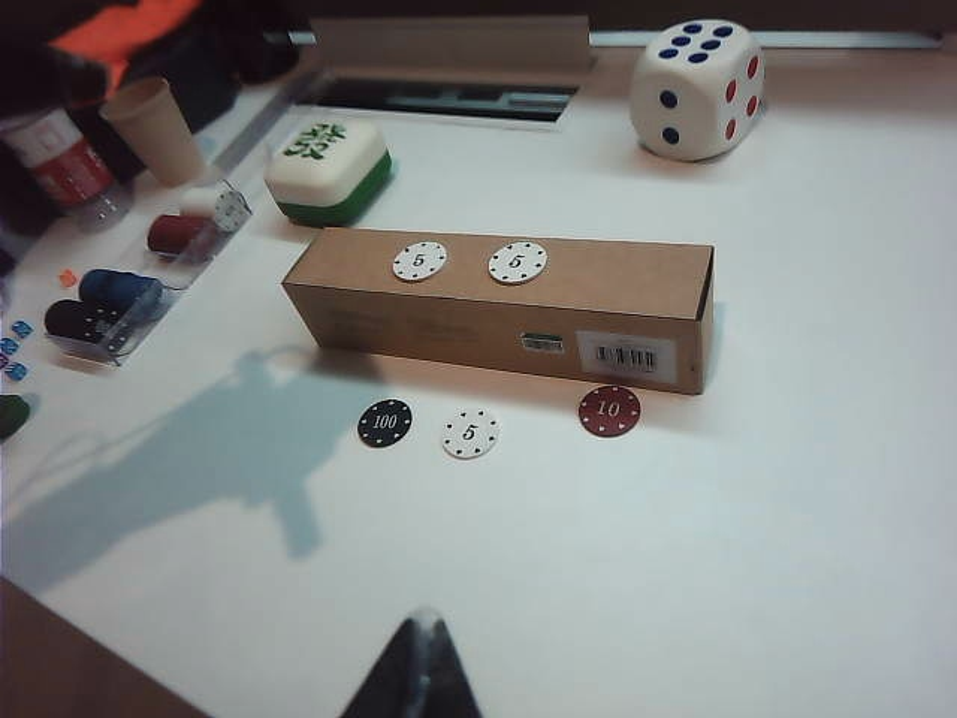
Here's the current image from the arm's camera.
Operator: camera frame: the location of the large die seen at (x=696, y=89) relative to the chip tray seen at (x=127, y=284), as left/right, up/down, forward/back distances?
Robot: 46.9 cm to the right, 14.2 cm up and 6.8 cm back
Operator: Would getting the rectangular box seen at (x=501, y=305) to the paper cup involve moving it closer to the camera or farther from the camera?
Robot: farther
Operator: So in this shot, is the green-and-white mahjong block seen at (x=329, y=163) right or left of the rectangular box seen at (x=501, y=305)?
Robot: left
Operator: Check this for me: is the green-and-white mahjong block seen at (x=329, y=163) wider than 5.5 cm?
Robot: yes
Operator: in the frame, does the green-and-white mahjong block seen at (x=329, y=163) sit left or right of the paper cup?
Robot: right
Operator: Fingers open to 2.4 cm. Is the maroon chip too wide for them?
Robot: yes
